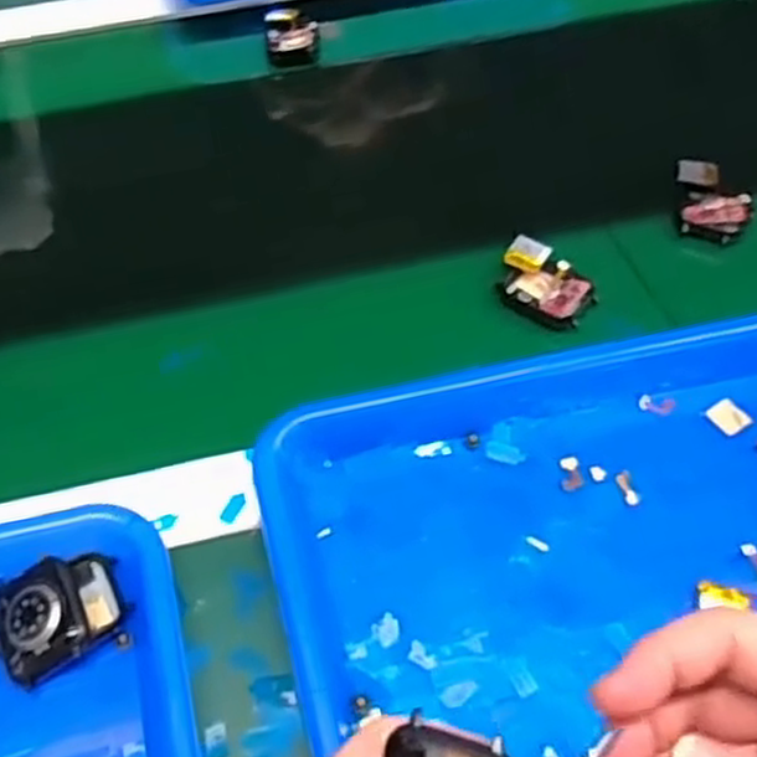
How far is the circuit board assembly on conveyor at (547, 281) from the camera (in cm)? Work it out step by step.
Edges: (503, 254), (580, 316)
True span ≈ 5.3 cm
Span in the image = √((580 − 503)² + (316 − 254)²) = 99 px
Focal length ≈ 930 px
Depth = focal length × true span ÷ span in the image = 930 × 5.3 ÷ 99 = 49.8 cm
